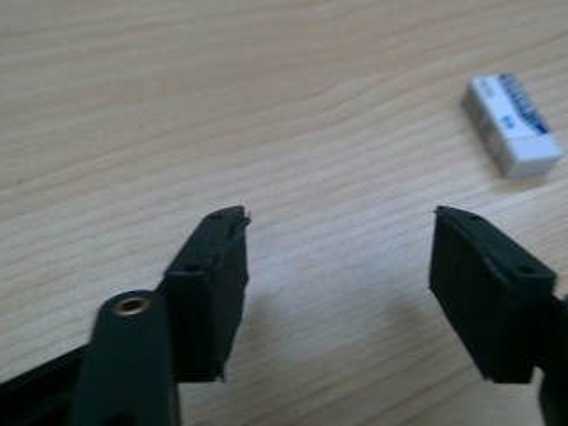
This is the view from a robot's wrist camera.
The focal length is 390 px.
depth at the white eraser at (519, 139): 5 in.
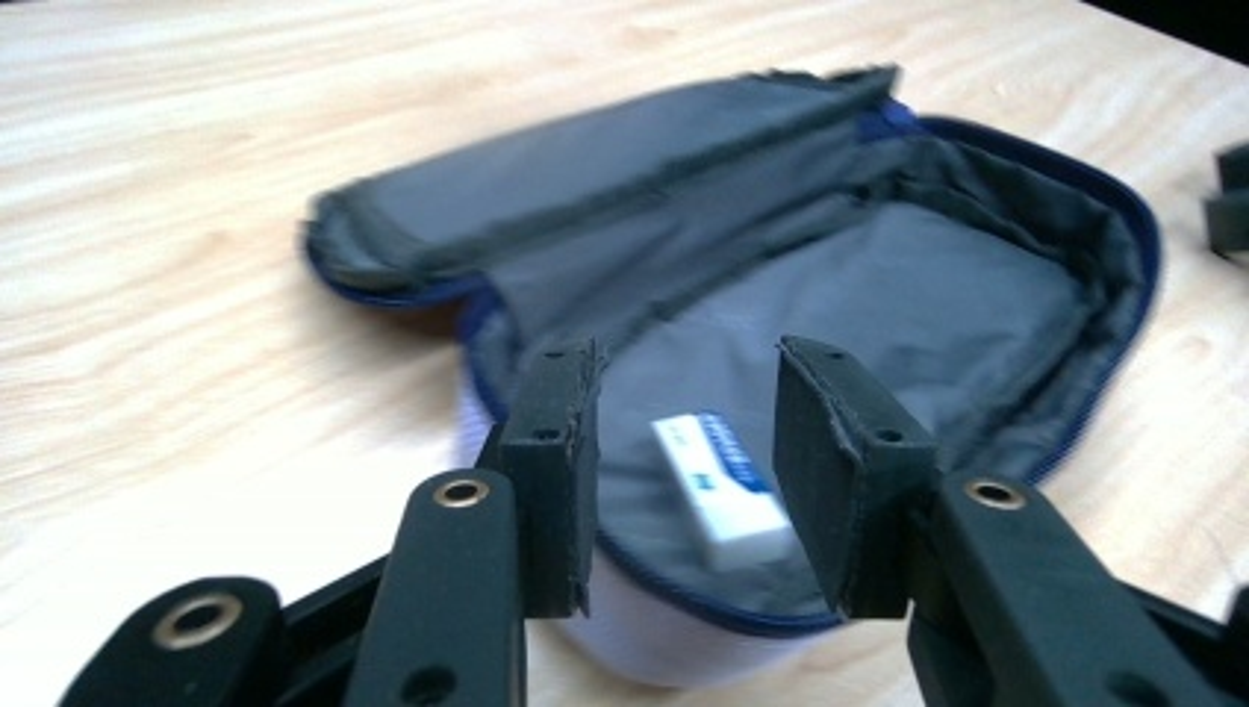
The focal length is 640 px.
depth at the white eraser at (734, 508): 6 in.
